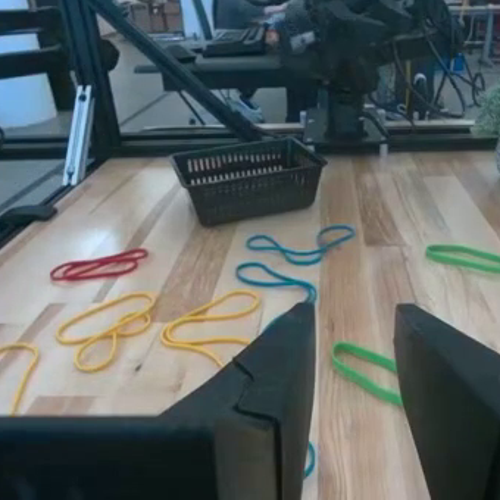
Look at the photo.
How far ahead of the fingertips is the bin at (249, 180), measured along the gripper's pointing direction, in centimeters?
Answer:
38.6 centimeters ahead.
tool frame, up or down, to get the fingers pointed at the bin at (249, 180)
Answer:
Go down.
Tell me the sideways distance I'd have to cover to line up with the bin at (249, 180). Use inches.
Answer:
Something like 3.0 inches to the left.
